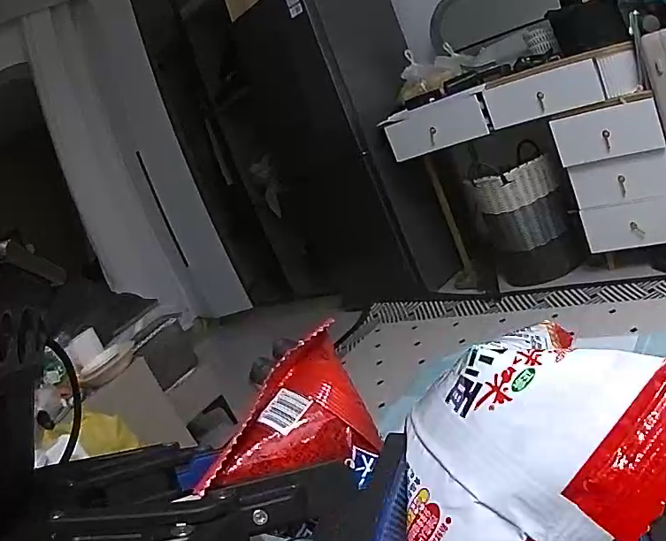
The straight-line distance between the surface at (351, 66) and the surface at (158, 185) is 191.4 cm.
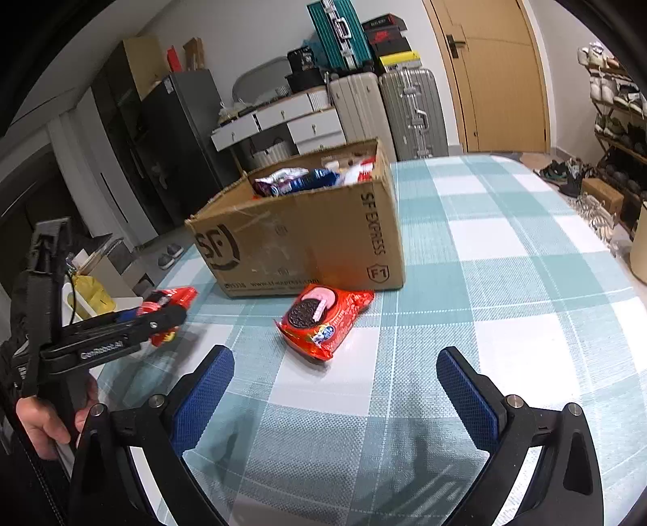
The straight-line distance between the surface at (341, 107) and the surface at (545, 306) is 174.1 cm.
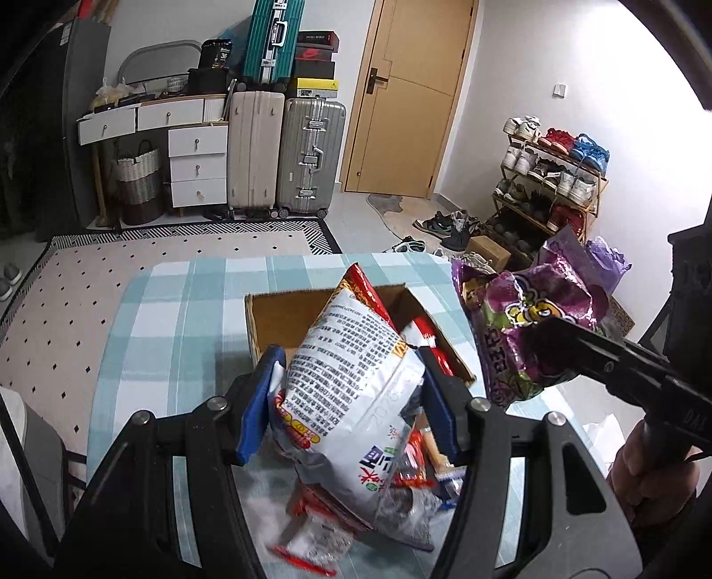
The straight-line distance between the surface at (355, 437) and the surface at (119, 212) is 244.3 cm.
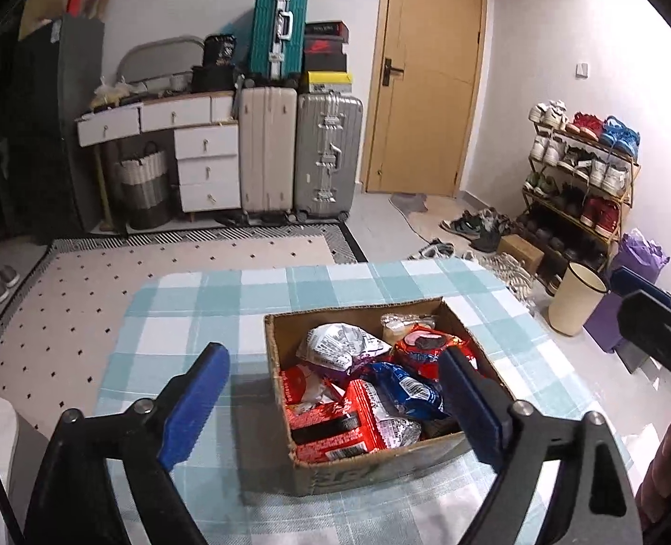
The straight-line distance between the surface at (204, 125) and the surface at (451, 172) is 247.5 cm.
